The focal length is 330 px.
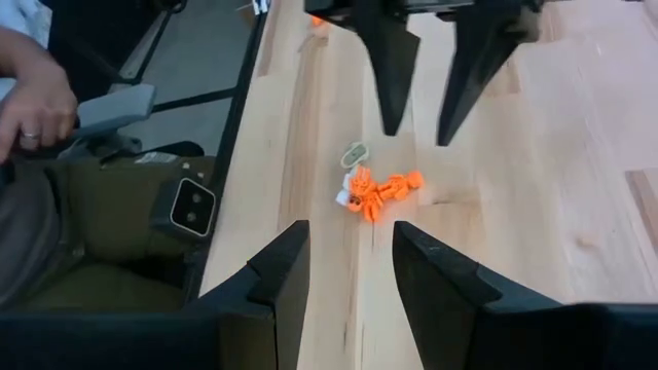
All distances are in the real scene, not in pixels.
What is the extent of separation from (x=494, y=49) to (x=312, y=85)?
0.684ft

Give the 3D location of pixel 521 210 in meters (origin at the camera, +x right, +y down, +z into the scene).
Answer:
(0.133, 0.018, 0.226)

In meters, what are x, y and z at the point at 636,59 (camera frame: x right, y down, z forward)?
(0.231, -0.093, 0.246)

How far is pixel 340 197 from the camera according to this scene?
0.270m

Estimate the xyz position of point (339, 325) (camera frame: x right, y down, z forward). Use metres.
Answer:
(0.010, 0.099, 0.234)

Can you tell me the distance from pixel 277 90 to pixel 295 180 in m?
0.126

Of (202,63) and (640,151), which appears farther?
(202,63)

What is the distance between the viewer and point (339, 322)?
23.4cm

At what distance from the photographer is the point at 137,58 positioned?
2421mm

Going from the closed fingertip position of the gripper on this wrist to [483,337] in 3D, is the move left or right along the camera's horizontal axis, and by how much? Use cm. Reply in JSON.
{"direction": "right", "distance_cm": 1.7}

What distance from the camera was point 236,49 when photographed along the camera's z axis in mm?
1977

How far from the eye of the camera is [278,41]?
1.384 ft

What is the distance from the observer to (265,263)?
7.5 centimetres

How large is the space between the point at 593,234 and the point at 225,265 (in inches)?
10.62

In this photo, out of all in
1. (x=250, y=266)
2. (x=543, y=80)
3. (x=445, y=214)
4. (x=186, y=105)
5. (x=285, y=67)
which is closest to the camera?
(x=250, y=266)

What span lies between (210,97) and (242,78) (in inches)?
61.82

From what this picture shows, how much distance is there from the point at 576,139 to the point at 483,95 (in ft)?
0.250

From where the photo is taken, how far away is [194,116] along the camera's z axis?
71.00 inches

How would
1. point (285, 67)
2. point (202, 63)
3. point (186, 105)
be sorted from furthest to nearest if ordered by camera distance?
point (202, 63)
point (186, 105)
point (285, 67)

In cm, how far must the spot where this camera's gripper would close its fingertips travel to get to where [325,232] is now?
16.4

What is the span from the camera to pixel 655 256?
0.620ft

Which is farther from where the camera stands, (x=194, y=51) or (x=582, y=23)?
(x=194, y=51)

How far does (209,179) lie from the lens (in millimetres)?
323

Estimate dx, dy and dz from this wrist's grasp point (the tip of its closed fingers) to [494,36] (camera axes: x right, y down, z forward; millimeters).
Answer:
(77, -96, 64)

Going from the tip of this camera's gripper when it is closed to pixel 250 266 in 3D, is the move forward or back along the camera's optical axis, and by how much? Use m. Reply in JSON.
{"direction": "back", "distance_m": 0.036}

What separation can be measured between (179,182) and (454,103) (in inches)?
8.77

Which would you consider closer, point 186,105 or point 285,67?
point 285,67
